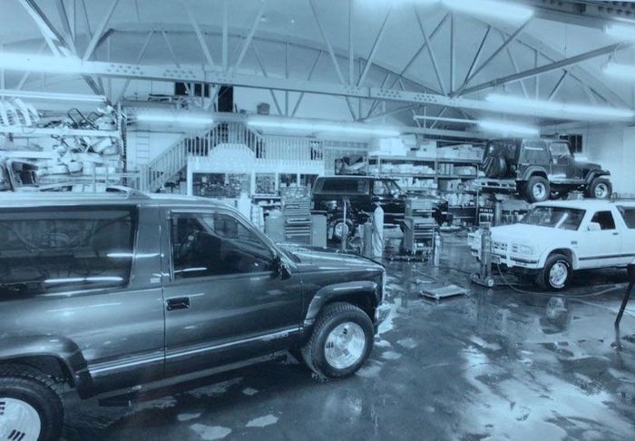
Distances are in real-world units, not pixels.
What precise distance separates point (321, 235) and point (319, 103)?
39.8 feet

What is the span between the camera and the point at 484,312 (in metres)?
6.77

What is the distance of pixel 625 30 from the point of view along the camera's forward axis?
6.62 meters

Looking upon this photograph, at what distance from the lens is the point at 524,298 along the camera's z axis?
7.66m

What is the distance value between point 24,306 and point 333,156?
18919 mm

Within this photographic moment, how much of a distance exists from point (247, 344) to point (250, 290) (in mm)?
462

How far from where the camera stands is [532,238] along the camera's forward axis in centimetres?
793

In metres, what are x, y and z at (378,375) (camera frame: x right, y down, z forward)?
(0.64, 1.61, 4.40)

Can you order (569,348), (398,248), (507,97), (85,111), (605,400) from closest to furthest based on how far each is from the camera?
(605,400) < (569,348) < (507,97) < (398,248) < (85,111)

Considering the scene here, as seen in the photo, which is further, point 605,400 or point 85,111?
point 85,111

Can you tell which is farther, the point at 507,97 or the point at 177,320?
the point at 507,97

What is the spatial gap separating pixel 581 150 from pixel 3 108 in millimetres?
20843

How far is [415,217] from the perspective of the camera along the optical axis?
11.3 m

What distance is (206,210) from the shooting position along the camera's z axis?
3545 millimetres

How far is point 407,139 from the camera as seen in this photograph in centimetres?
1942

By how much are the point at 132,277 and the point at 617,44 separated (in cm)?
982

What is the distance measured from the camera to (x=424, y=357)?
4.93m

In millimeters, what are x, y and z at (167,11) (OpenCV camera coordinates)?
(-4626, -6443, 13000)

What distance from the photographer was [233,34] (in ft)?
50.5

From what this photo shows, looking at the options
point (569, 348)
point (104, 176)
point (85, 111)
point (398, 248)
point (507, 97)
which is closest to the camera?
point (569, 348)

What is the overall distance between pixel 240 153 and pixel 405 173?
23.5 ft

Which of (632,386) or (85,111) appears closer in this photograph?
(632,386)

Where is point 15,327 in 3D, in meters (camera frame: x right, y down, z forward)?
(-1.86, 0.66, 2.60)
